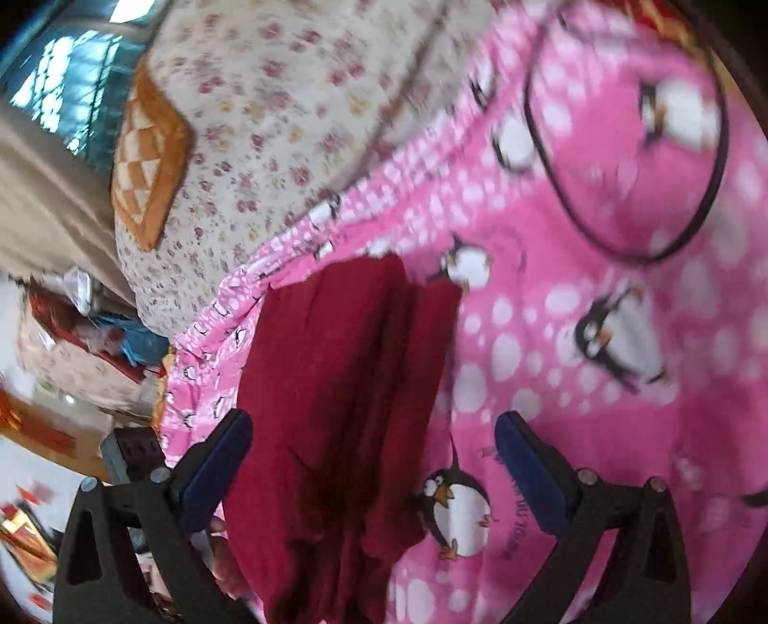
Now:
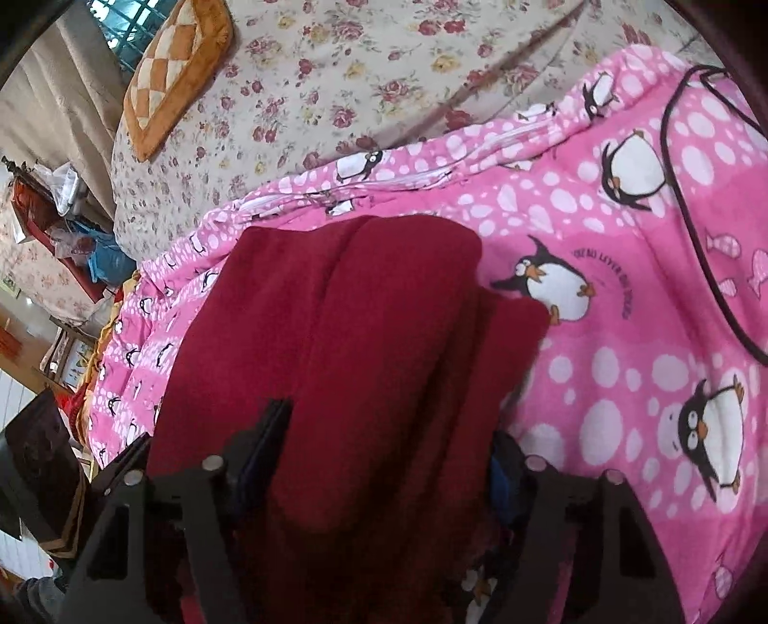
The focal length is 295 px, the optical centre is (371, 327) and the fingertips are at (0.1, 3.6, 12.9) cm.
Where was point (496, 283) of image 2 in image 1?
[429, 277]
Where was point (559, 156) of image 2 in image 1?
[466, 151]
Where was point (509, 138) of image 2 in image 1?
[426, 151]
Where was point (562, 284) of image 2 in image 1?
[472, 261]
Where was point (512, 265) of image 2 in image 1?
[438, 260]
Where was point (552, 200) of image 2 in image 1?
[465, 194]
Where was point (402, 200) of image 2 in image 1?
[365, 232]
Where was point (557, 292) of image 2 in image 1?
[468, 269]
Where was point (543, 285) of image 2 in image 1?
[458, 267]
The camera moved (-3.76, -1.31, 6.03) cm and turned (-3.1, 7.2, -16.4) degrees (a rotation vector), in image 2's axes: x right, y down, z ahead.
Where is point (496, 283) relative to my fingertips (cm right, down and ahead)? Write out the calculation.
Same point in image 1: (429, 277)
Lens distortion: too large to triangulate
Depth ≈ 13.6 cm
Right of the camera ≈ 6.2 cm
Down from the camera ≈ -2.2 cm
From the fingertips = (right, down, depth) − fingertips = (6.2, -2.2, 13.6) − (0.1, 3.6, 12.9) = (6.1, -5.8, 0.7) cm
Is that point where the fingertips would close? no
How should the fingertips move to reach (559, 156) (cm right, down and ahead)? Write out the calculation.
Same point in image 1: (466, 151)
Lens distortion: too large to triangulate
Depth ≈ 15.0 cm
Right of the camera ≈ 13.3 cm
Down from the camera ≈ -12.1 cm
From the fingertips = (right, down, depth) − fingertips = (13.3, -12.1, 15.0) − (0.1, 3.6, 12.9) = (13.2, -15.7, 2.1) cm
Is that point where the fingertips would close? no
